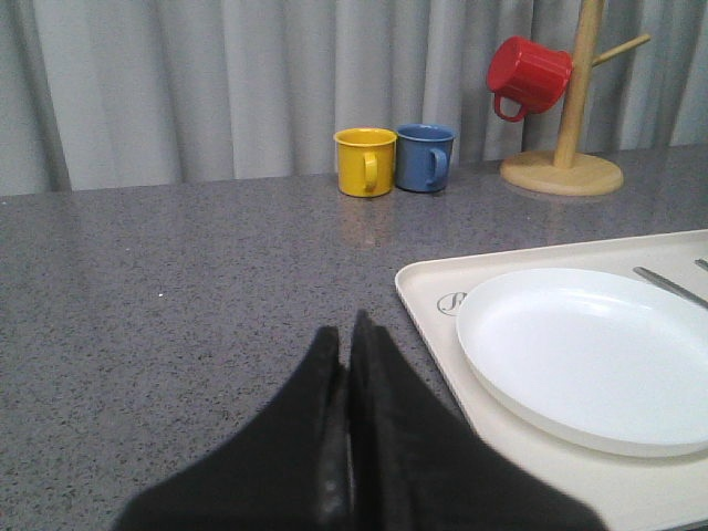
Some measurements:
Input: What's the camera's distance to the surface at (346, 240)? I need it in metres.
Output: 0.554 metres.
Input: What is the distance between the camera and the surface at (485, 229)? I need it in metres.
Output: 0.578 metres from the camera.
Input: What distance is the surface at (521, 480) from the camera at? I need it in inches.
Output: The camera is 2.5 inches from the surface at (521, 480).
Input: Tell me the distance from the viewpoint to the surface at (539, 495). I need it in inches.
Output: Estimated at 2.4 inches.
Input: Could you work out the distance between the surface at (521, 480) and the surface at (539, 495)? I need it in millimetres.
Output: 3 millimetres
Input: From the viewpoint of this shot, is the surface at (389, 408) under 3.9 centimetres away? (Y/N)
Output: N
